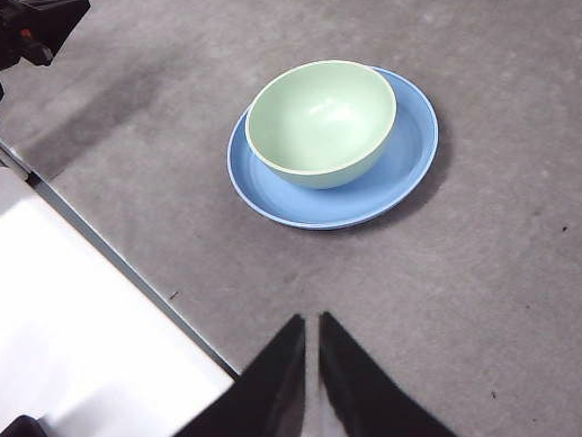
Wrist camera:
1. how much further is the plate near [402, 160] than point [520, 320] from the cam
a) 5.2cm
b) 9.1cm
b
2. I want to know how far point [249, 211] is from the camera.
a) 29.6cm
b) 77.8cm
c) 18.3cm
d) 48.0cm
d
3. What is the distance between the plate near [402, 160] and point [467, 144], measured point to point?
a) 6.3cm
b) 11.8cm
a
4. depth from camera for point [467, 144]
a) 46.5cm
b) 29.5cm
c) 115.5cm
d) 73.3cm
a
